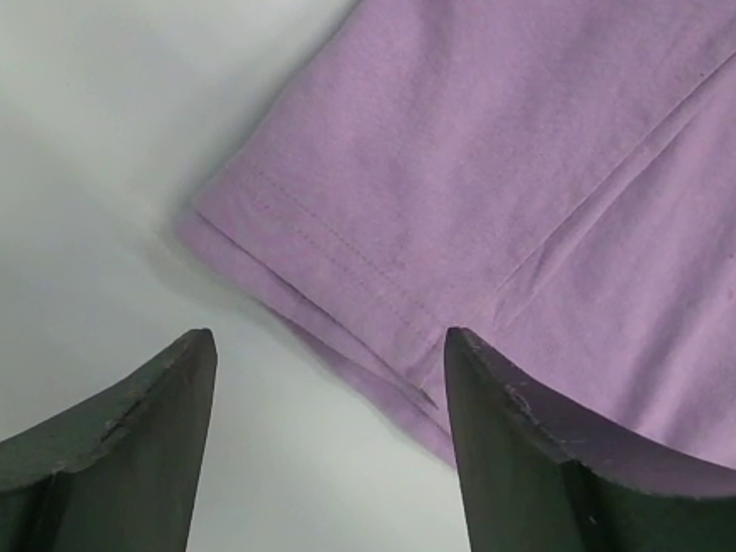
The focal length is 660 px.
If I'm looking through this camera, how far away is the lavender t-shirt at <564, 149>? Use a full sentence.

The distance between the lens and the lavender t-shirt at <564, 149> is 19.8cm.

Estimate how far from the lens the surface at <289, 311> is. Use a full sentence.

The distance from the camera to the surface at <289, 311> is 20.2cm.

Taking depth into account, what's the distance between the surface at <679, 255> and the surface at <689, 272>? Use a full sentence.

The segment joining the surface at <679, 255> and the surface at <689, 272> has a length of 0.7cm.

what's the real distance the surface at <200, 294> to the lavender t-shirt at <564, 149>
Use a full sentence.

The lavender t-shirt at <564, 149> lies at a distance from the surface at <200, 294> of about 11.9cm.

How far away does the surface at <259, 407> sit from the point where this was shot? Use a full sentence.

The picture puts the surface at <259, 407> at a depth of 21.9cm.

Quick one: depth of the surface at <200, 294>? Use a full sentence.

The depth of the surface at <200, 294> is 20.8cm.

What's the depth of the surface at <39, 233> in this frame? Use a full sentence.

The picture puts the surface at <39, 233> at a depth of 19.9cm.

